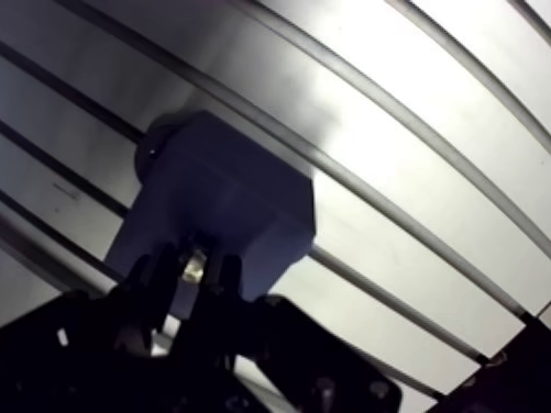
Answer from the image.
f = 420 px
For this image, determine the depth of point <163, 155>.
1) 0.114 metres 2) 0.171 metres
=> 2
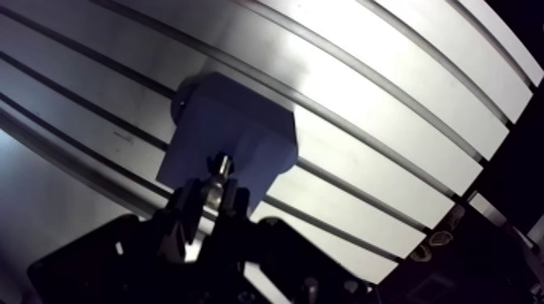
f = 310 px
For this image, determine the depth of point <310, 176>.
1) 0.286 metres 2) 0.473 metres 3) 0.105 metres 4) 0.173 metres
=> 1
